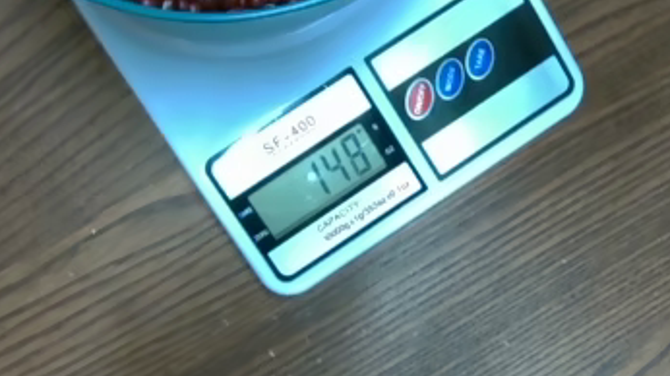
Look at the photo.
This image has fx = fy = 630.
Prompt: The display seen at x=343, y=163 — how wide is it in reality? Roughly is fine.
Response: About 2 centimeters.

